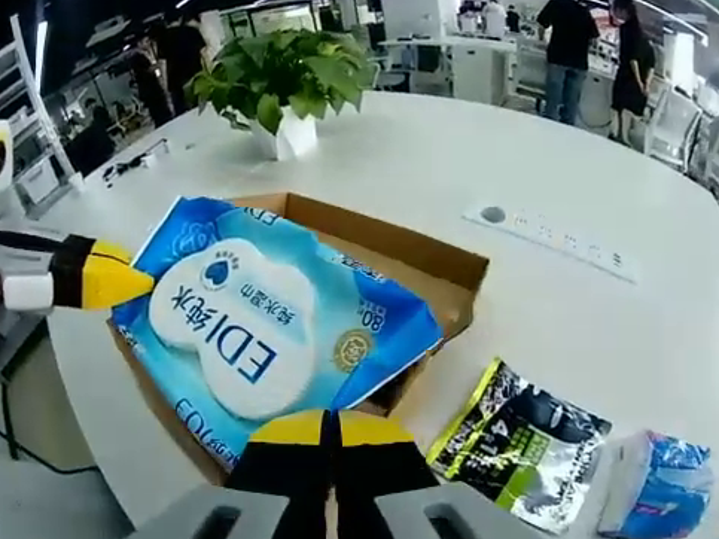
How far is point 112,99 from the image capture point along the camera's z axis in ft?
12.309

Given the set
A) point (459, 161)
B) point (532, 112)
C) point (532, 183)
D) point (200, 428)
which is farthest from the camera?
point (532, 112)

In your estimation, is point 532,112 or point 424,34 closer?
point 532,112

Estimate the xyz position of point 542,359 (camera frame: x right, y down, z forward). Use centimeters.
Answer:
(19.1, 9.1, 27.4)

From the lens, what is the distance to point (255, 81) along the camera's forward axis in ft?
1.575

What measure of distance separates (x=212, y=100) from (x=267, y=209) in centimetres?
31.0

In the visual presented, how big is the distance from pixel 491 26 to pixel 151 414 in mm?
5753

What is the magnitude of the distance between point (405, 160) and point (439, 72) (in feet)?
13.448

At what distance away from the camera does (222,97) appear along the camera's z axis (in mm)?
503

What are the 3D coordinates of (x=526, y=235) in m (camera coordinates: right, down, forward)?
(0.239, -0.048, 0.402)

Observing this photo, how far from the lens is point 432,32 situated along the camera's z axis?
2.871 m

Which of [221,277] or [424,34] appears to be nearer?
[221,277]

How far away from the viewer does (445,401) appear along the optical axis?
26.3 centimetres

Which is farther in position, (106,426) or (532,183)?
(532,183)

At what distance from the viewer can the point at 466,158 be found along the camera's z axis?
0.572m

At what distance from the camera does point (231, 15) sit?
4.289 meters

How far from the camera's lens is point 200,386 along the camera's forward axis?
0.125 meters

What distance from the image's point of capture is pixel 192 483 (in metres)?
0.216

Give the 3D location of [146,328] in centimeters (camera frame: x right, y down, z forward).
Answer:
(-11.9, 3.3, 14.5)

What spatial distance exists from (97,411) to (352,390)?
1.253ft

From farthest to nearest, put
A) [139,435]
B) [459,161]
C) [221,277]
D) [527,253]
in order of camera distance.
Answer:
[459,161] → [527,253] → [139,435] → [221,277]

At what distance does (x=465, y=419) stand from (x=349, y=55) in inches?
25.79

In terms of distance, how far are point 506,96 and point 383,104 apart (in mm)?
2468
